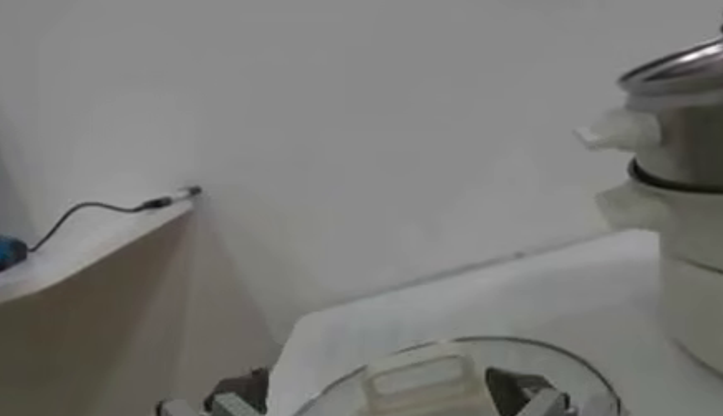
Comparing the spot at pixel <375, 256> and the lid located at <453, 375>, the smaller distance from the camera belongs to the lid located at <453, 375>.
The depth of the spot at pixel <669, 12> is 669 millimetres.
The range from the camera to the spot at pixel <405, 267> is 764 millimetres.
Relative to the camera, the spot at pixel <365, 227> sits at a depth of 754 millimetres.
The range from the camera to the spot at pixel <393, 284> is 767 millimetres.
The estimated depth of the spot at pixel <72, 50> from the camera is 748 millimetres.
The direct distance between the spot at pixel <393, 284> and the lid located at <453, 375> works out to 359 millimetres.
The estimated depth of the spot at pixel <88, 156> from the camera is 772 millimetres.
